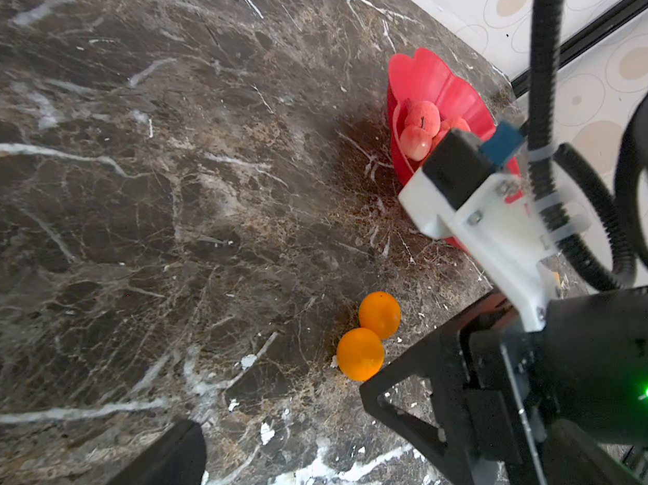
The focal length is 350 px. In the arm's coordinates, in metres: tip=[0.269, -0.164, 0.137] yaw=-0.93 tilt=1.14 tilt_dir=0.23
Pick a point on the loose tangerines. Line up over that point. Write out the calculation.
Loose tangerines: pixel (359, 353)
Where the gripper would land: (209, 445)
Gap right in the image ≈ 0.076 m
Gap up in the image ≈ 0.050 m
Image right, in the arm's axes = (cos(yaw), sin(yaw)) = (cos(-0.93), sin(-0.93)) = (0.598, -0.802)
Image up, in the arm's axes = (-sin(yaw), cos(yaw)) = (0.802, 0.598)
Move = gap right × image right + gap up × image up = 0.076 × (0.598, -0.802) + 0.050 × (0.802, 0.598) = (0.086, -0.031) m
New position = tip + move = (0.269, -0.164) + (0.086, -0.031) = (0.355, -0.195) m
Distance to move = √(0.086² + (-0.031)²) = 0.091 m
Lined up before the move (within 0.02 m)? 0.091 ≥ 0.02, so no
